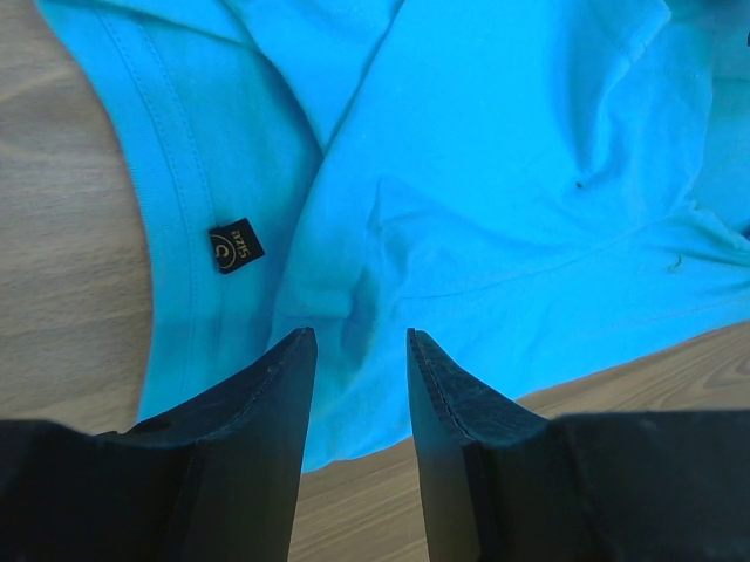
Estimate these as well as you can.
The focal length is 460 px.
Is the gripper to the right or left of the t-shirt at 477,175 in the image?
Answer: left
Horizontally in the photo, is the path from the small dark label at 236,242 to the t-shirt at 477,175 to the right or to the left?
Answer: right
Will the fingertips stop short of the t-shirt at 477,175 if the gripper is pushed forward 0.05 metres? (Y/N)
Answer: Y.
